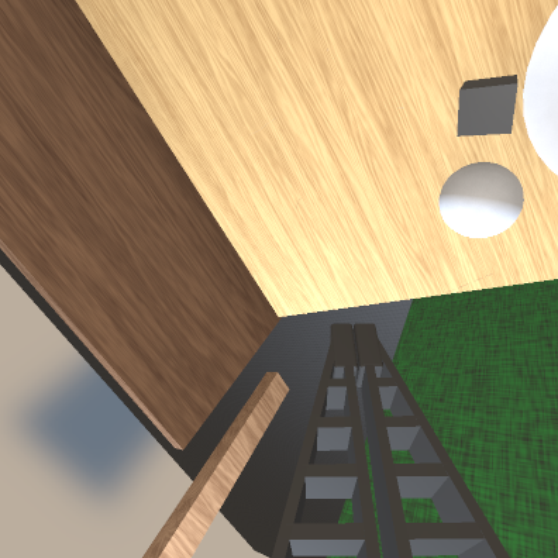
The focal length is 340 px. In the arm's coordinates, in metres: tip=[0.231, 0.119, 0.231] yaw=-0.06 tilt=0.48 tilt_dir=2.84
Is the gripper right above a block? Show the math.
Block: at (486, 106)
Going straight down, the gripper lands at: (441, 151)
Gap right in the image ≈ 0.028 m
Gap up in the image ≈ 0.052 m
Image right, in the arm's axes = (cos(yaw), sin(yaw)) = (cos(-0.06), sin(-0.06)) = (0.998, -0.060)
Image up, in the arm's axes = (-sin(yaw), cos(yaw)) = (0.060, 0.998)
Move = gap right × image right + gap up × image up = 0.028 × (0.998, -0.060) + 0.052 × (0.060, 0.998) = (0.031, 0.050) m
New position = tip + move = (0.231, 0.119) + (0.031, 0.050) = (0.262, 0.169) m
Distance to move = √(0.031² + 0.050²) = 0.059 m
Lined up (within 0.02 m)? 0.059 ≥ 0.02, so no
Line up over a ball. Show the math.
Ball: at (481, 199)
Going straight down, the gripper lands at: (441, 151)
Gap right in the image ≈ 0.042 m
Gap up in the image ≈ -0.015 m
Image right, in the arm's axes = (cos(yaw), sin(yaw)) = (cos(-0.06), sin(-0.06)) = (0.998, -0.060)
Image up, in the arm's axes = (-sin(yaw), cos(yaw)) = (0.060, 0.998)
Move = gap right × image right + gap up × image up = 0.042 × (0.998, -0.060) + (-0.015) × (0.060, 0.998) = (0.041, -0.017) m
New position = tip + move = (0.231, 0.119) + (0.041, -0.017) = (0.272, 0.102) m
Distance to move = √(0.041² + (-0.017)²) = 0.044 m
Lined up to begin with (within 0.02 m)? 0.044 ≥ 0.02, so no
